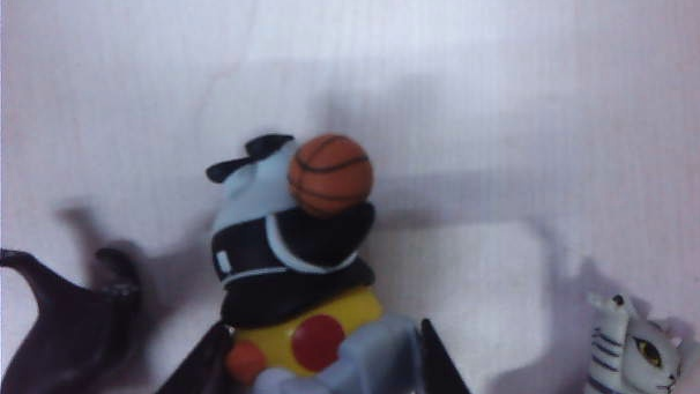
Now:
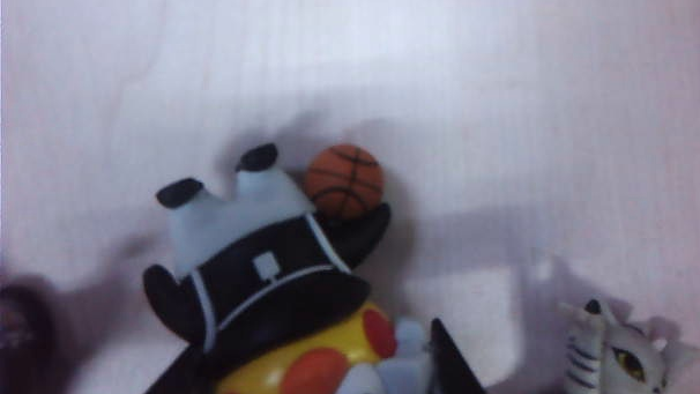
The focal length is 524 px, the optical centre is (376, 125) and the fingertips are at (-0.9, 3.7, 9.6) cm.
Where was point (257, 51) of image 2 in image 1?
[330, 46]
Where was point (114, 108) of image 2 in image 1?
[207, 93]
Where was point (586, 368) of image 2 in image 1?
[610, 352]
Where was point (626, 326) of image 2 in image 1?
[647, 321]
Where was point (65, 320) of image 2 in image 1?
[151, 282]
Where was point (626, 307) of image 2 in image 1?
[647, 306]
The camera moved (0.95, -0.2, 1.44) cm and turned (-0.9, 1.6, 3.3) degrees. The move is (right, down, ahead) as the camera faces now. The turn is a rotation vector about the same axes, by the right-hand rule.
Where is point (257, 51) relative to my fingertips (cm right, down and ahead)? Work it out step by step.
In image 1: (330, 46)
Lens distortion: small
Corrected for the turn = (330, 46) rotated by (0.9, -1.6, -3.3) degrees = (310, 41)
Shift in x = 310 - 257 = 53 px
Pixels from centre = 310 - 376 = -66 px
Depth = (focal length * move right - pixels from centre * move ahead) / shift = (524 * 0.95 - (-66) * 1.44) / 53 = (497.8 - (-95.04)) / 53 = 592.84 / 53 = 11.2 cm
Right of the camera = (x - centre x) * depth / focal length = (257 - 376) * 11.2 / 524 = -2.5 cm
Down from the camera = (y - centre y) * depth / focal length = (51 - 125) * 11.2 / 524 = -1.6 cm
From the fingertips = (right, down, depth) - fingertips = (-2.5, -1.6, 11.2) - (-0.9, 3.7, 9.6) = (-1.6, -5.3, 1.6) cm
Would closing now pinch that exact spot? no
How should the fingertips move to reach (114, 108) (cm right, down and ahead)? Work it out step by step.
In image 1: (207, 93)
Lens distortion: small
Corrected for the turn = (207, 93) rotated by (0.9, -1.6, -3.3) degrees = (189, 95)
Shift in x = 189 - 114 = 75 px
Pixels from centre = 189 - 376 = -187 px
Depth = (focal length * move right - pixels from centre * move ahead) / shift = (524 * 0.95 - (-187) * 1.44) / 75 = (497.8 - (-269.28)) / 75 = 767.08 / 75 = 10.2 cm
Right of the camera = (x - centre x) * depth / focal length = (114 - 376) * 10.2 / 524 = -5.1 cm
Down from the camera = (y - centre y) * depth / focal length = (108 - 125) * 10.2 / 524 = -0.3 cm
From the fingertips = (right, down, depth) - fingertips = (-5.1, -0.3, 10.2) - (-0.9, 3.7, 9.6) = (-4.2, -4.0, 0.6) cm
Would closing now pinch that exact spot? no
